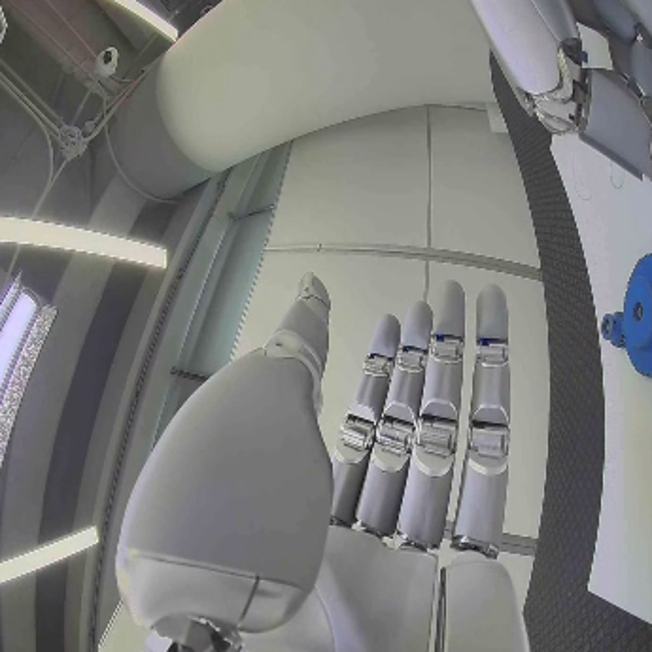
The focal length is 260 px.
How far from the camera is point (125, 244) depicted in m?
1.34

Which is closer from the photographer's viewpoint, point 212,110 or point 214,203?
point 212,110

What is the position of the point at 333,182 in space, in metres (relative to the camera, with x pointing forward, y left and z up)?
(1.425, -0.051, 0.666)

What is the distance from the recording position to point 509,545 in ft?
2.00

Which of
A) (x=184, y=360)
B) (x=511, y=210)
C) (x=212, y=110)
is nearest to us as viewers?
(x=511, y=210)

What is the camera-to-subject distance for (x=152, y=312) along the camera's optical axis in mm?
1514

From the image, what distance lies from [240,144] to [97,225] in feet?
4.01

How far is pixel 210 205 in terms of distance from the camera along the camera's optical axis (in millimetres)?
1954

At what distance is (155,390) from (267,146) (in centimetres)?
154.6

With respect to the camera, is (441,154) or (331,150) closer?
(441,154)

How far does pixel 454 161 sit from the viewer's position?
3.871 ft

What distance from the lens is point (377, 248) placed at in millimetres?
1173

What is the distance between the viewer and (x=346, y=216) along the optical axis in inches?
51.41

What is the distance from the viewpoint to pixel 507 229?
38.40 inches

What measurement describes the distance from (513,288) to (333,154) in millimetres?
1172

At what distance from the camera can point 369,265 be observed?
1.17 m

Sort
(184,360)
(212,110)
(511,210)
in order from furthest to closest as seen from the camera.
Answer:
(184,360) > (212,110) > (511,210)

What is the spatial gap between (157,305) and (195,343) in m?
0.36

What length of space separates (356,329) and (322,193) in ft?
2.37

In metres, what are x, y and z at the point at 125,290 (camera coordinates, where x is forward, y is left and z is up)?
(1.616, 1.527, 0.283)

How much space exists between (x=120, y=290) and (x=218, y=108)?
1274 millimetres

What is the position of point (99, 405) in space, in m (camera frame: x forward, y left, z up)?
(1.371, 1.651, -0.399)
